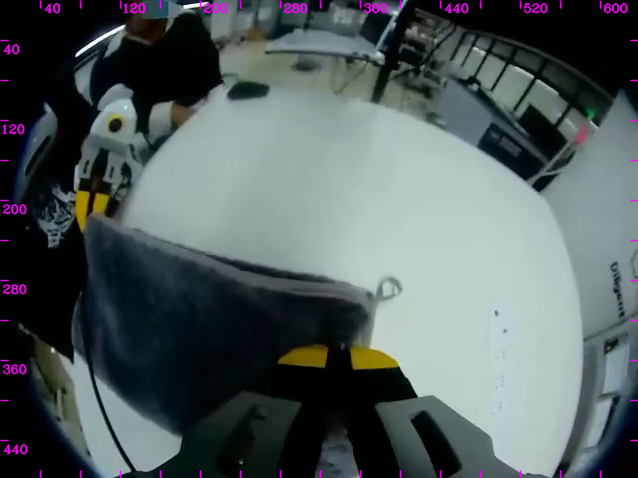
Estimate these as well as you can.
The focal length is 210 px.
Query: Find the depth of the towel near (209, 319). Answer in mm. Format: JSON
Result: {"result_mm": 160}
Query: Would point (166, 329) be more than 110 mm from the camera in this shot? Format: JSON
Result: {"result": true}
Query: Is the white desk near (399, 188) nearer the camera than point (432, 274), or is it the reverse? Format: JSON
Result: {"result": "point (432, 274)"}
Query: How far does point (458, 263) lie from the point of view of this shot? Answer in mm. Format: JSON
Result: {"result_mm": 251}
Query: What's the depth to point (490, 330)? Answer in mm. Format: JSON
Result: {"result_mm": 214}
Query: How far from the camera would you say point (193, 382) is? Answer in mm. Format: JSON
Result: {"result_mm": 125}
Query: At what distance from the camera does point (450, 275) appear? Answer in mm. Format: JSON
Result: {"result_mm": 240}
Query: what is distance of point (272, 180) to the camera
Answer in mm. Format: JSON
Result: {"result_mm": 254}
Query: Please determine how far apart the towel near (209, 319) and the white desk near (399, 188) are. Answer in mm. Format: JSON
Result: {"result_mm": 289}
